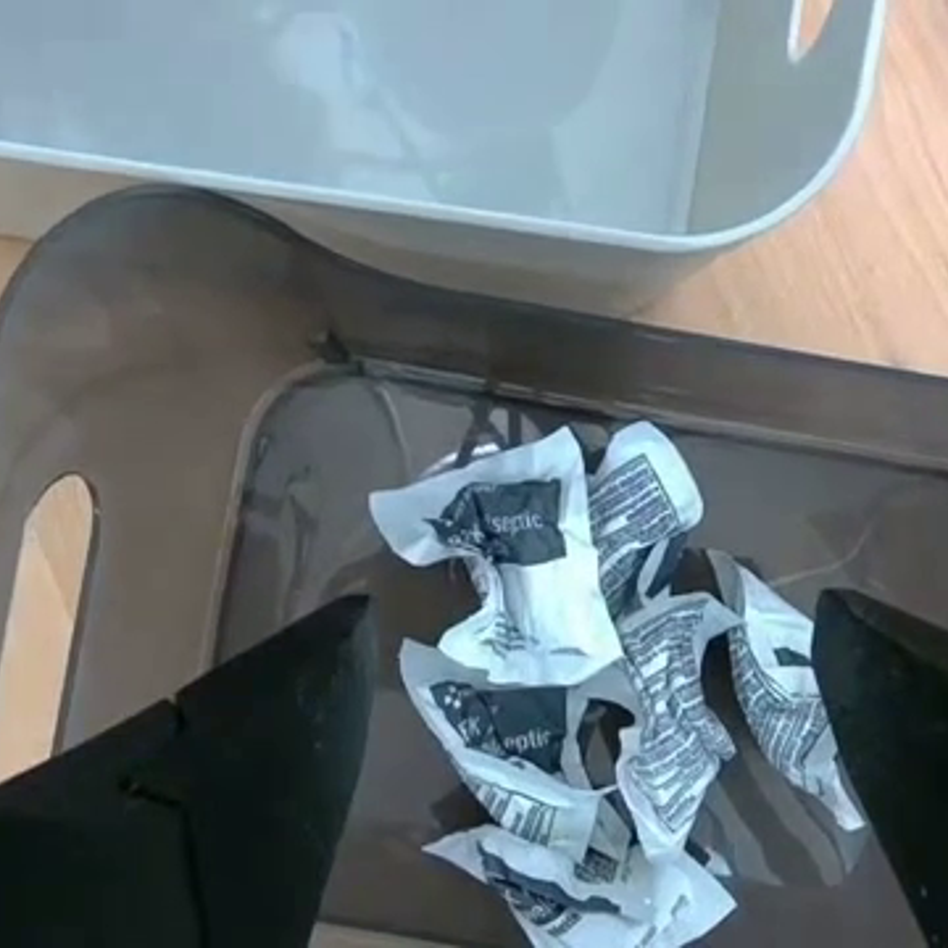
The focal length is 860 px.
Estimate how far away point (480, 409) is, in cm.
18.6
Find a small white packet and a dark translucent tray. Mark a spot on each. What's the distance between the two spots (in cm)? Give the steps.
Small white packet: at (496, 514), depth ≈ 16.8 cm
Dark translucent tray: at (233, 377), depth ≈ 18.7 cm
Offset in the image plane ≈ 6.5 cm
Depth offset = 18.7 - 16.8 = 1.9 cm
Distance = √(offset in the image plane² + depth offset²) = √(6.5² + 1.9²) = 6.8 cm
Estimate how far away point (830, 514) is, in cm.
18.5
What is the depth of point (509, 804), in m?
0.163
